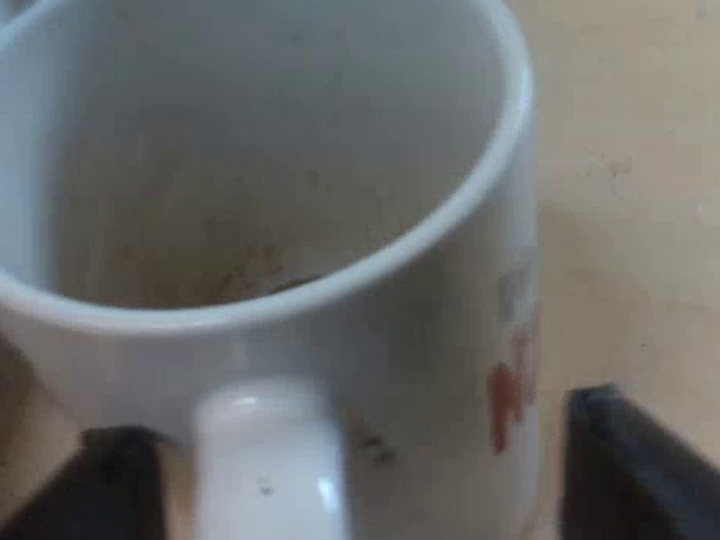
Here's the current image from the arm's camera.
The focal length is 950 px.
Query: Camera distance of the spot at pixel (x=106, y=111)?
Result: I'd say 15.9 centimetres.
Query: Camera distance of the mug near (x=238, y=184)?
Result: I'd say 18.5 centimetres.
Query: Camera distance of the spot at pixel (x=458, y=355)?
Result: I'd say 12.3 centimetres.
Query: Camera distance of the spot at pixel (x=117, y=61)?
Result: I'd say 15.7 centimetres.
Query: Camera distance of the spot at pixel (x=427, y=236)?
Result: I'd say 10.6 centimetres.
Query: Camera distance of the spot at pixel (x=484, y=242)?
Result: I'd say 11.4 centimetres.
